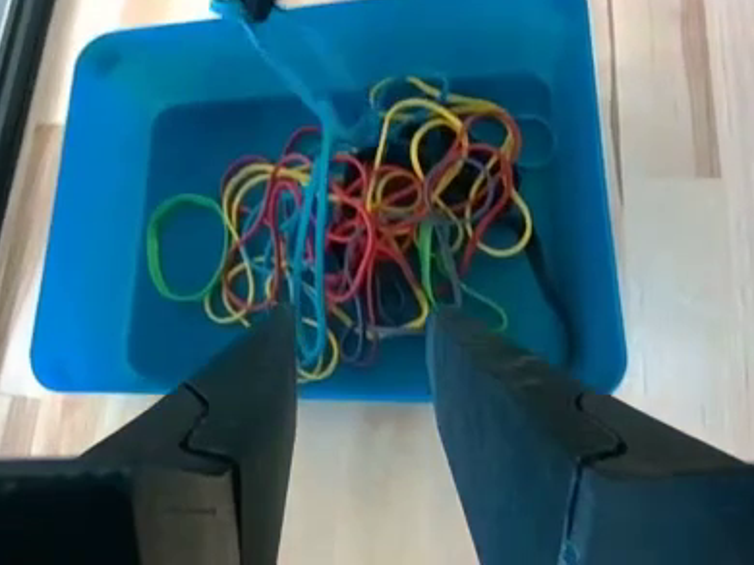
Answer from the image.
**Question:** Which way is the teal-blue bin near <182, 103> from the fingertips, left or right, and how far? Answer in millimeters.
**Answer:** 89 left

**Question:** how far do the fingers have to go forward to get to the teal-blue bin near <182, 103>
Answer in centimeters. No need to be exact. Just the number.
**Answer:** 30

